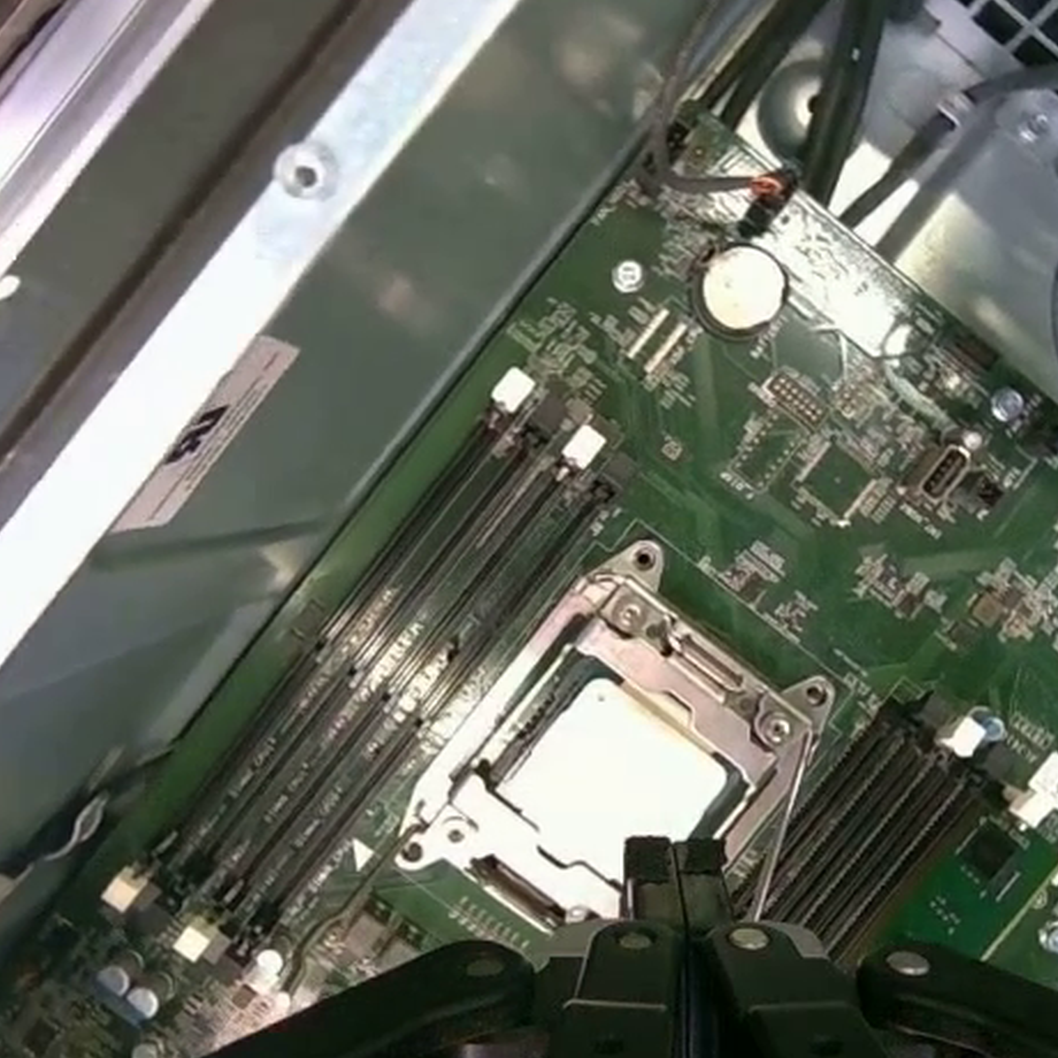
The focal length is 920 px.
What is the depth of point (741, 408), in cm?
22.7
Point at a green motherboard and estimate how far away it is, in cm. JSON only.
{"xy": [836, 493], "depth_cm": 23.0}
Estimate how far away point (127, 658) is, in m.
0.154
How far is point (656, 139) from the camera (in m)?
0.205
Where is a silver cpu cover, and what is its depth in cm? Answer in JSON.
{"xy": [626, 725], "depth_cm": 22.1}
